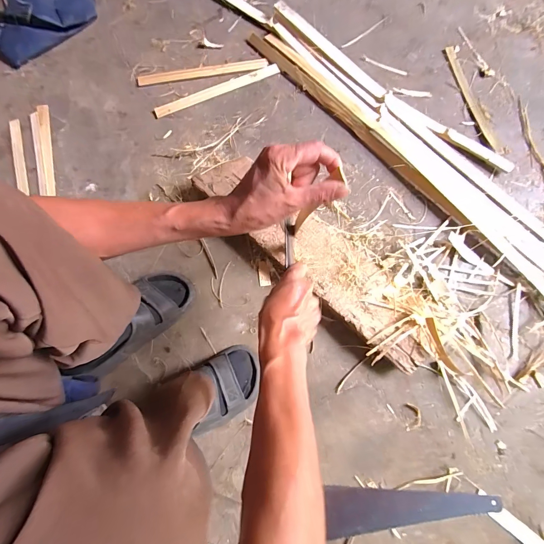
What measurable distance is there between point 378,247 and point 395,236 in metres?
0.040

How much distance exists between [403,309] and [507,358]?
234 millimetres

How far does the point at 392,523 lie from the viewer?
53.1 centimetres

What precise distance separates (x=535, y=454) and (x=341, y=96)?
0.805 meters

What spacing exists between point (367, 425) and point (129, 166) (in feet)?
2.357

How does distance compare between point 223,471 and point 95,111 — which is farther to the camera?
point 95,111

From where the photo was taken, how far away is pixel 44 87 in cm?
72.6

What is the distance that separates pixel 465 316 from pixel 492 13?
788 mm

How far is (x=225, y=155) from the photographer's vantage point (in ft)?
2.290

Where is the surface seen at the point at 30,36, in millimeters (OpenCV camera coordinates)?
(-564, -549, 727)

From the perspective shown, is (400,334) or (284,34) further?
(284,34)

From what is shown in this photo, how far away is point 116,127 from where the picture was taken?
2.317 ft

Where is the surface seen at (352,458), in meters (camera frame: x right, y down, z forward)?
(0.143, 0.331, 0.553)

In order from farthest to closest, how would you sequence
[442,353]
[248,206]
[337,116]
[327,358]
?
[337,116], [327,358], [442,353], [248,206]

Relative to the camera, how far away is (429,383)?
590 millimetres

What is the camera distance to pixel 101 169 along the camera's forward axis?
0.684 metres

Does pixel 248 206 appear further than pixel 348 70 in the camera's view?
No

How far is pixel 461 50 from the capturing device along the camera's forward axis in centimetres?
76.1

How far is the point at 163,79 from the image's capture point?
0.730m

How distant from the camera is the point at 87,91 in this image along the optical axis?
725 mm

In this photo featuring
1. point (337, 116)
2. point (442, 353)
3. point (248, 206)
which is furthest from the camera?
point (337, 116)

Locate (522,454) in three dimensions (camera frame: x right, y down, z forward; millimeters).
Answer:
(453, 331, 564)

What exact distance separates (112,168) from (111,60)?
27.9 cm
